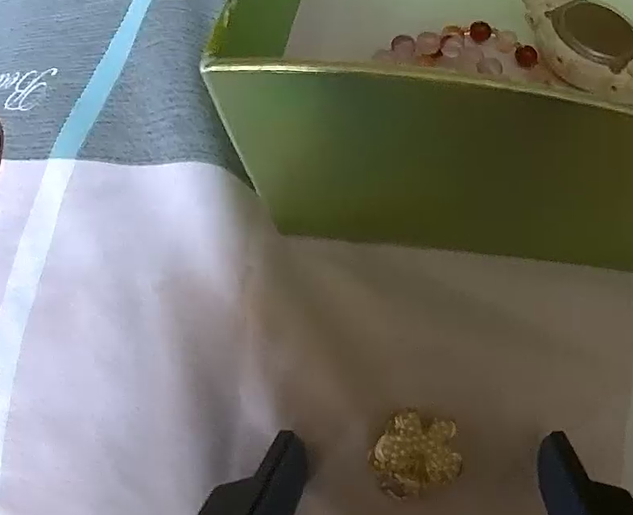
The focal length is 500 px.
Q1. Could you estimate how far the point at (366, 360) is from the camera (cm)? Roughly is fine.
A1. 13 centimeters

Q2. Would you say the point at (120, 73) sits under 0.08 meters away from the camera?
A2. nope

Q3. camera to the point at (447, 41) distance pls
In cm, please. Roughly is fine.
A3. 16 centimeters

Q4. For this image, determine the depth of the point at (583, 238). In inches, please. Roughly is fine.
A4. 4 inches

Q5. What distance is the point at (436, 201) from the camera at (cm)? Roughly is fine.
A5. 11 centimeters

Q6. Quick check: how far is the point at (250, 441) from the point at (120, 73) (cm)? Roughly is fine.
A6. 14 centimeters

